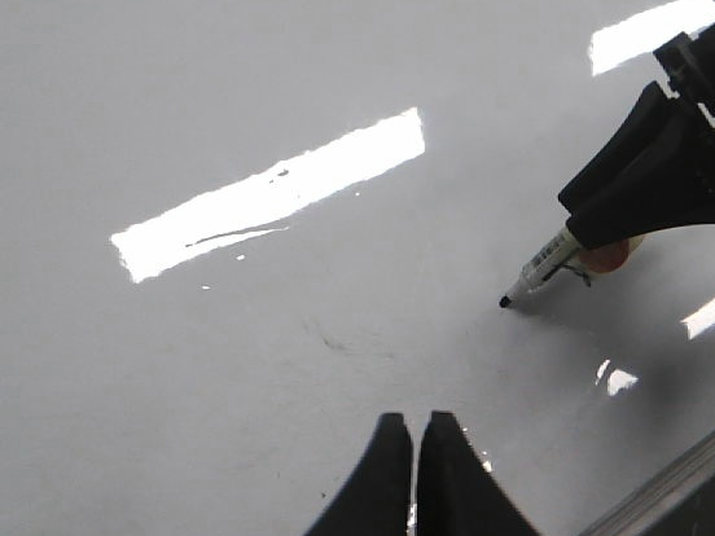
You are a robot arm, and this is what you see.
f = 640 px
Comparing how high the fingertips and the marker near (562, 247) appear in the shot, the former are lower.
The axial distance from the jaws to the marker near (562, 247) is 21.6cm.
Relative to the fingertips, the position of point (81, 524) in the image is lower.
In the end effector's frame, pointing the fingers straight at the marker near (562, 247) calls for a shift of 8.0cm right and 3.0cm down.
